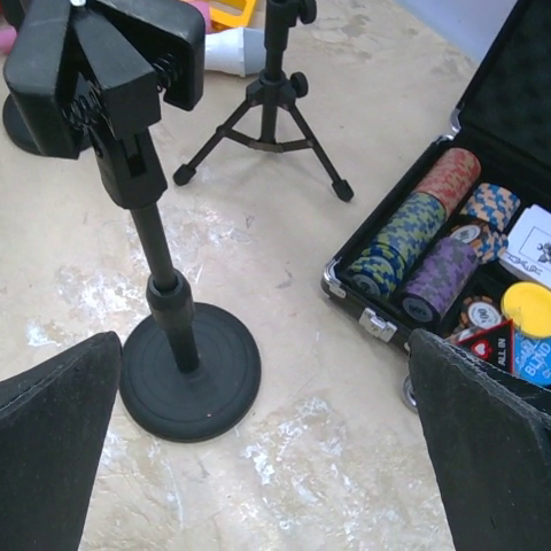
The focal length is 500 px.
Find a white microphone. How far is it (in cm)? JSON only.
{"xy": [235, 45], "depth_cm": 51.2}
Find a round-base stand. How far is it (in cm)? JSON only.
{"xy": [185, 406], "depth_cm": 36.2}
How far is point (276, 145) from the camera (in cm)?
47.4
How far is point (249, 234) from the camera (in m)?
0.453
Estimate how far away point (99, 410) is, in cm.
12.8
